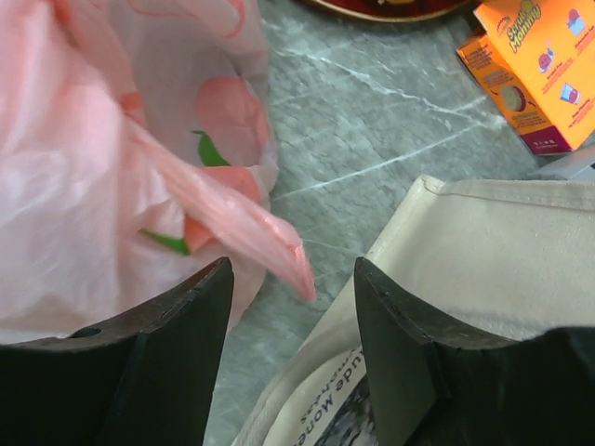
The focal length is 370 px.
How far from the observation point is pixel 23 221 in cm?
8.9

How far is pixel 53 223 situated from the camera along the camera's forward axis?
0.093 m

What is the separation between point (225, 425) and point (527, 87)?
377 mm

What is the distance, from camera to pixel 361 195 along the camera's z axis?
0.316 meters

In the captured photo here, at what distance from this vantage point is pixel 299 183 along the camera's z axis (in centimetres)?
30.2

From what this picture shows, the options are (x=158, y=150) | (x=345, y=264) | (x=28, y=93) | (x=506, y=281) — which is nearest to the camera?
(x=28, y=93)

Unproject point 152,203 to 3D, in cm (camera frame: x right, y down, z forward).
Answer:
(-4.9, -0.5, 11.7)

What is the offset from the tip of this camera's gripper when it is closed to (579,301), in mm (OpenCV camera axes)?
(125, 16, 8)

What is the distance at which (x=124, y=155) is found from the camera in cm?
10.8

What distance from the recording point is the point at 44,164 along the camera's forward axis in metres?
0.091

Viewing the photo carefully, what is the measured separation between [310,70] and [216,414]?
0.293m

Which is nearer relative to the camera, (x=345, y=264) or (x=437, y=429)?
(x=437, y=429)

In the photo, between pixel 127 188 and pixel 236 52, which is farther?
pixel 236 52

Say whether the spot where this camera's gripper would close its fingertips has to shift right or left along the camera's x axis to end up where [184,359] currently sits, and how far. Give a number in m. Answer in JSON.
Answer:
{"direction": "left", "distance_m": 0.025}

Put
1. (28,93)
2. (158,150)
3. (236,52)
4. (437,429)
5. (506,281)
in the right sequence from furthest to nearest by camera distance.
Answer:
1. (236,52)
2. (506,281)
3. (158,150)
4. (28,93)
5. (437,429)

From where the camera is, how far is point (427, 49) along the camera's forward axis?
322mm

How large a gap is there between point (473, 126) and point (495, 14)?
3.62 inches

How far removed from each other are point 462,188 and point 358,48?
145 millimetres

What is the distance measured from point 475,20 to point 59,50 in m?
0.346

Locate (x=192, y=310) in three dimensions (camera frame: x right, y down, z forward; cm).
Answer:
(-3.0, 2.4, 9.7)

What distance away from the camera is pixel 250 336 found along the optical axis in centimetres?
30.1

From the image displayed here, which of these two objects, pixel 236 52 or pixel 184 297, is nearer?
pixel 184 297

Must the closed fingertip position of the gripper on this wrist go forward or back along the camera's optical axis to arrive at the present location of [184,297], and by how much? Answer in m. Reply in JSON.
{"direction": "back", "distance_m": 0.049}

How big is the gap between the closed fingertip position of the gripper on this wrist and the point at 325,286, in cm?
17.0

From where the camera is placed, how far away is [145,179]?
11.5cm

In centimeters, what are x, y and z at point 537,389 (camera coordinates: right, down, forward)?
(2.3, 1.7, 3.6)

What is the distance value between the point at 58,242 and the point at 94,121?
3.5 centimetres
